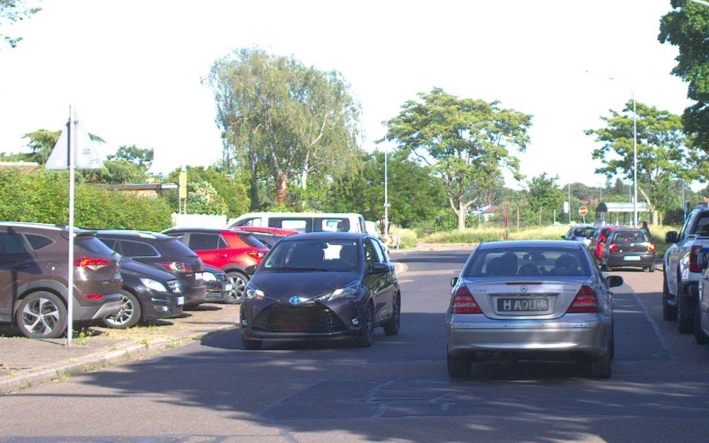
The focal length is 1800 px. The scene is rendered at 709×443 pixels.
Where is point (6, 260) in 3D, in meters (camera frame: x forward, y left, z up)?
(25.65, 4.92, -0.55)

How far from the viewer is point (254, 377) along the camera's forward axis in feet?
62.8

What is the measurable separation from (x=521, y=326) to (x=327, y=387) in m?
2.01

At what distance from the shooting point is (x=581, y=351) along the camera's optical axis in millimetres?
17407

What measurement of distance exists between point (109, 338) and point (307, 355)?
11.6ft

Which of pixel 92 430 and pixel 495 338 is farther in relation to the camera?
pixel 495 338

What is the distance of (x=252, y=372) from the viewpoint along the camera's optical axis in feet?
64.9

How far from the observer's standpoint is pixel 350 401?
53.4 ft

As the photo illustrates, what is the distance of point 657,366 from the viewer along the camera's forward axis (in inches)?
797

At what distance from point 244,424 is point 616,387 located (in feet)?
15.2

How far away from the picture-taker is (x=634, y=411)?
15138 mm

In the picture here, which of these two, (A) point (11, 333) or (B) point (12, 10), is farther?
(B) point (12, 10)

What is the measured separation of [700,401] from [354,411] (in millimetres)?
3184

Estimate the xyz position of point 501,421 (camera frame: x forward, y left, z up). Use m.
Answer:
(14.11, -1.15, -1.56)

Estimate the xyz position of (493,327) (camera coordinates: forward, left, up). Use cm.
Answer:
(1748, -135, -103)

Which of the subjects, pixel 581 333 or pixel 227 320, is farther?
pixel 227 320

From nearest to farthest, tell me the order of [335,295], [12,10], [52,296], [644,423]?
[644,423]
[335,295]
[52,296]
[12,10]

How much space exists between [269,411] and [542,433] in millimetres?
3022

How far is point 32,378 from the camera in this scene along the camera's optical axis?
61.1 ft

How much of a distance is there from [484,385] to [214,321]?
12.6 m

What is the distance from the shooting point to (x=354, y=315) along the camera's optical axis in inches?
914

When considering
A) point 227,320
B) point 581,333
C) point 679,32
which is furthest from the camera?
point 679,32

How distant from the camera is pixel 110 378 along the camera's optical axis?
64.7 feet
